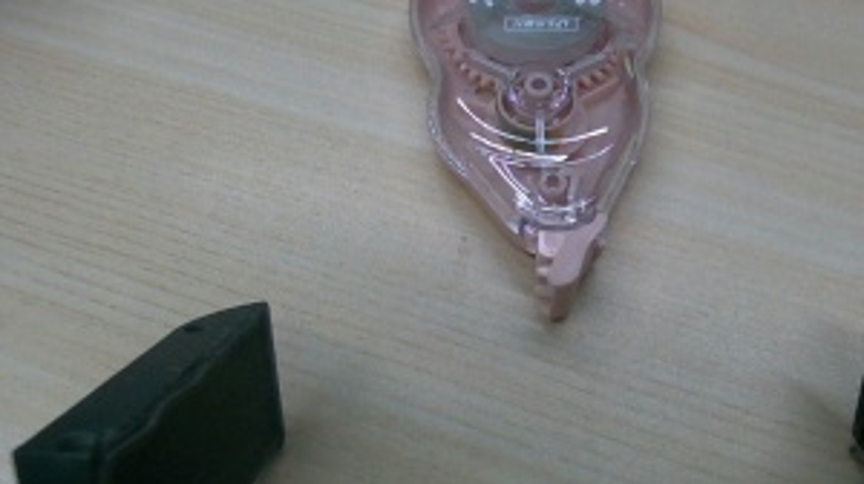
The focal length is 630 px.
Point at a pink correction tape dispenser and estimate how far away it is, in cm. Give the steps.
Location: (537, 15)
Endpoints: (430, 131), (643, 131)
Span in the image = 643 - 430 = 213 px
True span ≈ 4.0 cm
Depth = focal length · true span / span in the image = 630 · 4.0 / 213 = 11.8 cm
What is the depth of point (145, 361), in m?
0.068
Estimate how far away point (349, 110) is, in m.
0.131
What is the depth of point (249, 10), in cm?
14.6
